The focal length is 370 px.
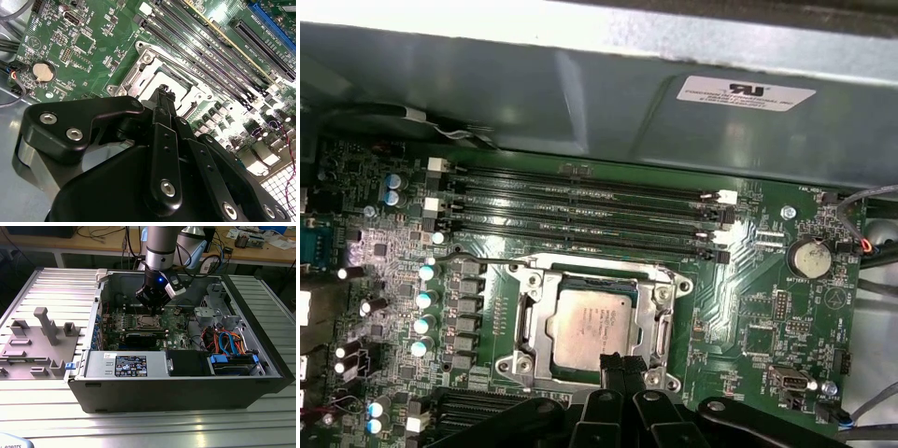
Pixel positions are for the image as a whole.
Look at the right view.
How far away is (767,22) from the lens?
53 millimetres

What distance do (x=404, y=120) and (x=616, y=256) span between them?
12.1 cm

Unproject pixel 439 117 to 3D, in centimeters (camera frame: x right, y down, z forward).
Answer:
(-7.3, -5.1, 16.8)

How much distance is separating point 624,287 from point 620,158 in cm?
6.8

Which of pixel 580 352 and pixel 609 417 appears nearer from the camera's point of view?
pixel 609 417

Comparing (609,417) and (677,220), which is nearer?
(609,417)

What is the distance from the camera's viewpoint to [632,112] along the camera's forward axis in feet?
0.379

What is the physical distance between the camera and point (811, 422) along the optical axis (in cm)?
20.5

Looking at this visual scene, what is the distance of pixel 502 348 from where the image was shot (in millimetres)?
204

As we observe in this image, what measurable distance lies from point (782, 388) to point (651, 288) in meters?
0.094

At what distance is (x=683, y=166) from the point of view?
197mm

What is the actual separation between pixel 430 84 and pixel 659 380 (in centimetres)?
17.5

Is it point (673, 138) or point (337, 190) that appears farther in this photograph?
point (337, 190)

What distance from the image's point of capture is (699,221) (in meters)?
0.199

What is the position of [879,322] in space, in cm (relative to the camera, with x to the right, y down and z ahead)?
(16.8, 5.6, 21.9)

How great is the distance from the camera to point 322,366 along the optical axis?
201mm

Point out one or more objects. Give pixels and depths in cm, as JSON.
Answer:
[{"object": "cpu cover", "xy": [534, 322], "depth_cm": 19.6}, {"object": "coin battery", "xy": [812, 257], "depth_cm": 19.7}, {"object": "thin lever rod", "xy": [500, 261], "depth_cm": 19.0}]

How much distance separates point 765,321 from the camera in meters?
0.204
